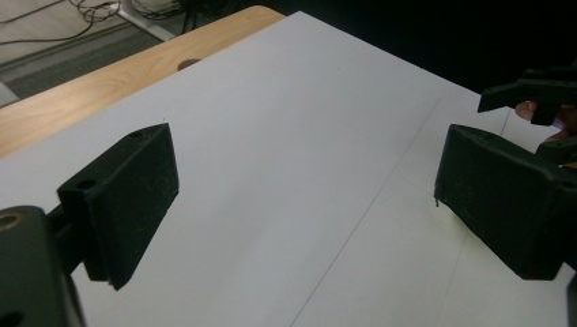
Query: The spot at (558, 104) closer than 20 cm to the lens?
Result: no
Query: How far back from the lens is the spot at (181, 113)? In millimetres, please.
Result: 349 mm
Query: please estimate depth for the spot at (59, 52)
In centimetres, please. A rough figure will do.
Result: 146 cm
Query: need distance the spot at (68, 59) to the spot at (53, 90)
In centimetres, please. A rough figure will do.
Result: 138 cm
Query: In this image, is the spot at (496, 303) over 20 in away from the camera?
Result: no
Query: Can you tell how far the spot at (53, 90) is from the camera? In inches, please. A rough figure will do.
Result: 15 in
